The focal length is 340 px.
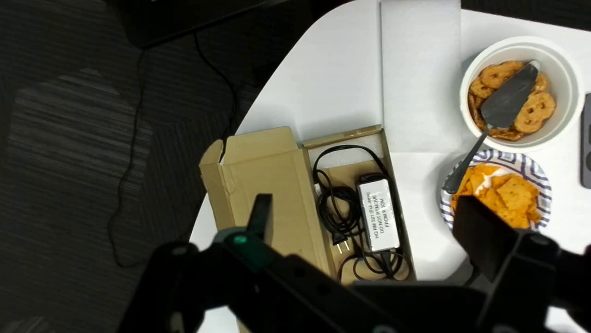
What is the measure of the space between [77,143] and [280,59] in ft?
3.078

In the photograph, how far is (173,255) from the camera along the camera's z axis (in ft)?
0.341

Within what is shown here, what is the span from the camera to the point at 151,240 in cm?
144.9

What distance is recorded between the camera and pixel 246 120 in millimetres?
545

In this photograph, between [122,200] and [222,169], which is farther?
[122,200]

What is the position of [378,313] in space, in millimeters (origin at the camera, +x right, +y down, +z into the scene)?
(18, 32, 74)

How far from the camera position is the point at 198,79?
1343 millimetres

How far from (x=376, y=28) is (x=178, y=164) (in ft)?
3.572

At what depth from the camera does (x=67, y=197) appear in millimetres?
1477

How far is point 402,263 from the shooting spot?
1.699ft

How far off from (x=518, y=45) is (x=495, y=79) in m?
0.049

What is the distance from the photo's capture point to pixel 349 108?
523mm

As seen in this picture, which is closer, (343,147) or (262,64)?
(343,147)

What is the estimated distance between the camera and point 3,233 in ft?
5.006

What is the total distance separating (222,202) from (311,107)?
202 millimetres

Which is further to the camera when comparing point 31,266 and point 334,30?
point 31,266

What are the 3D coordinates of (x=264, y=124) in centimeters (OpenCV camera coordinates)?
(-5.4, -6.9, 54.1)

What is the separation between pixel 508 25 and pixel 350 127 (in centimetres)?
26.5

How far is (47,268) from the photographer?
1522mm

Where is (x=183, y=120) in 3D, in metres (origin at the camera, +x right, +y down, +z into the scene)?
(-0.464, -0.192, 1.369)

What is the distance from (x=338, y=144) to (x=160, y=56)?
1.114 metres
